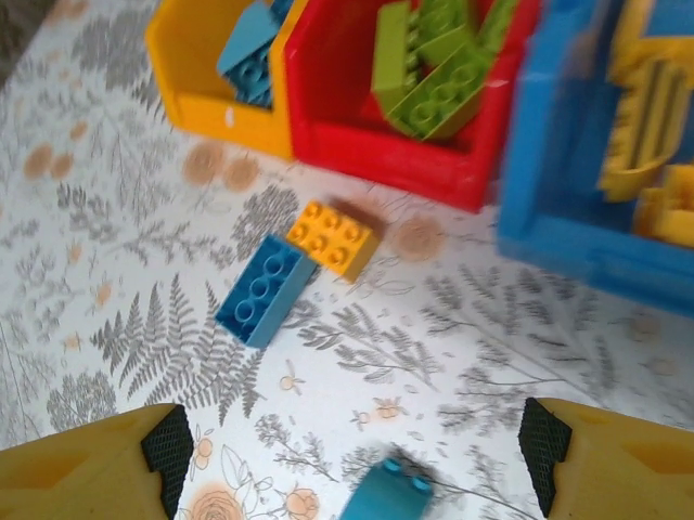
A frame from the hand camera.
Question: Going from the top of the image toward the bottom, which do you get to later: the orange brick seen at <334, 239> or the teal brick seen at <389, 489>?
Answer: the teal brick

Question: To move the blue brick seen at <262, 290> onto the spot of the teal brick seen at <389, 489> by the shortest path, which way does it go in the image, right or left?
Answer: right

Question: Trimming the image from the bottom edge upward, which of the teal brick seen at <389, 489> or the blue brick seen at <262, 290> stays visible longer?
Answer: the blue brick

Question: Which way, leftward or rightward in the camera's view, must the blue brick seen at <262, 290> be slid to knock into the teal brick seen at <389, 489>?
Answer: rightward

